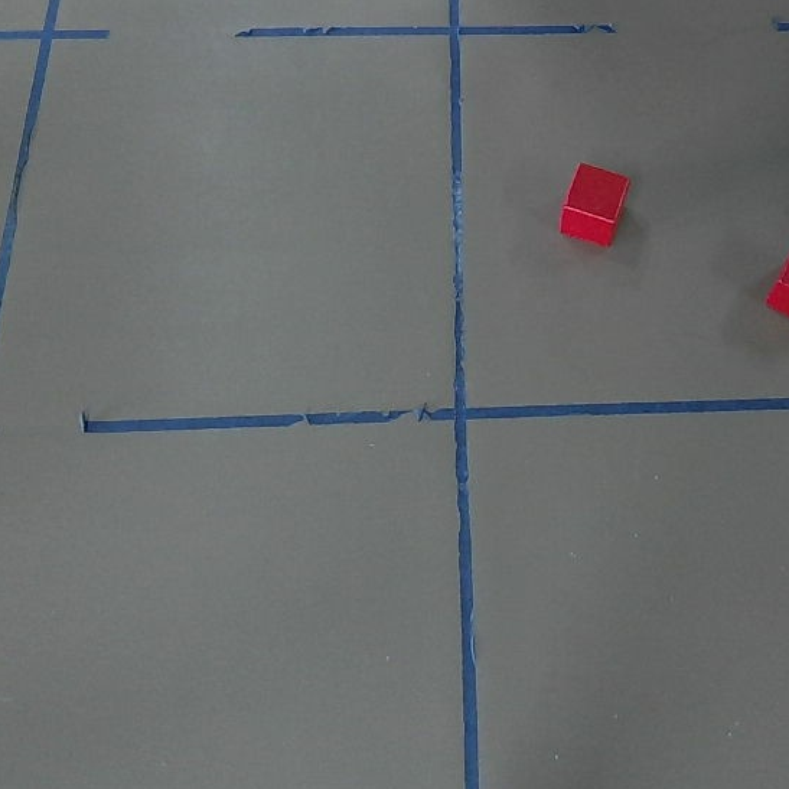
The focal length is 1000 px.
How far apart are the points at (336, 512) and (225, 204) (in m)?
0.302
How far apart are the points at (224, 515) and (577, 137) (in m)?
0.463
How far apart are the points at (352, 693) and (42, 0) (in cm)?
72.5
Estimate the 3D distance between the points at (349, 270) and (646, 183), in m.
0.284
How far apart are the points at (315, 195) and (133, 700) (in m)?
0.440
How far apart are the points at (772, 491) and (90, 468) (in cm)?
55.5
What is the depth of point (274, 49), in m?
0.973
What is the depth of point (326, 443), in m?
0.817
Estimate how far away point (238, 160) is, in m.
0.924
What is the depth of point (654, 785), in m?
0.726
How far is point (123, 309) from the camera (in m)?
0.857
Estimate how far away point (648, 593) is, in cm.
78.0
